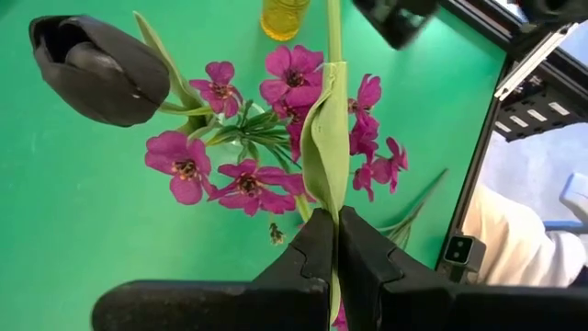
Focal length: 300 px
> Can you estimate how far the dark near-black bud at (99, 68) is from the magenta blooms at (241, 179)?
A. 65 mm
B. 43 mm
A.
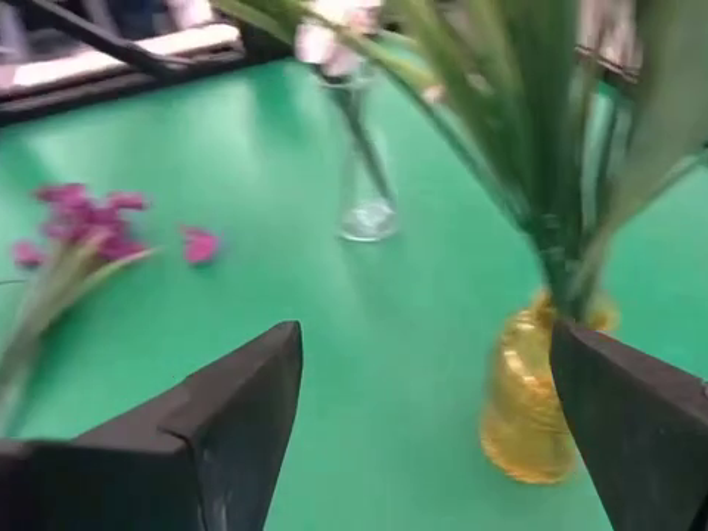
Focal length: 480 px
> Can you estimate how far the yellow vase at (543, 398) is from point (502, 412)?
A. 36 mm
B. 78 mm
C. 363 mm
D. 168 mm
A.
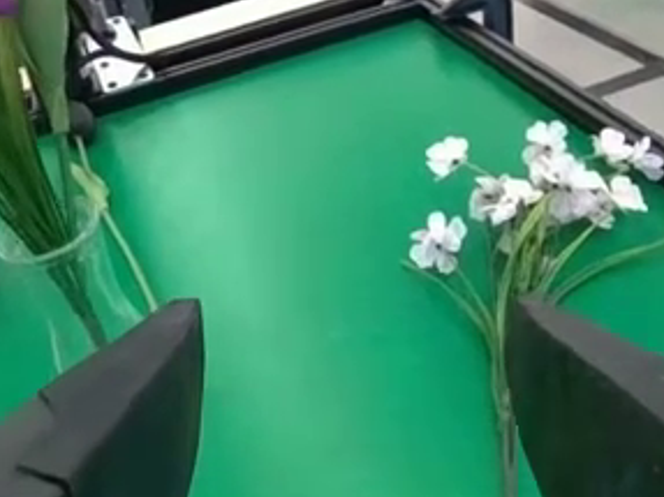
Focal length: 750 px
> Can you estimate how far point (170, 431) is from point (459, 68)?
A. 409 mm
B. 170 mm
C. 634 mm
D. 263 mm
C.
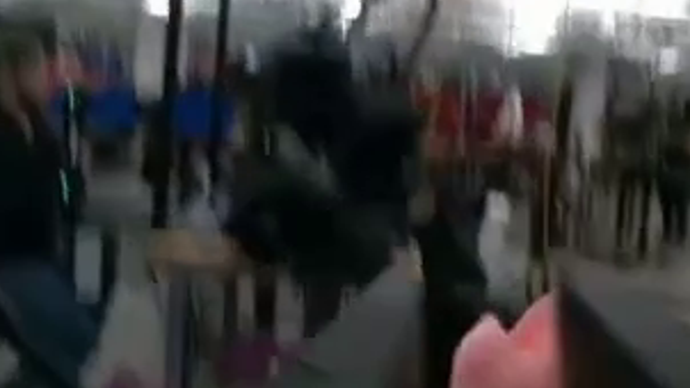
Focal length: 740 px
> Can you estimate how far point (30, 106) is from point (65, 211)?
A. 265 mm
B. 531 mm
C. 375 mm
C.
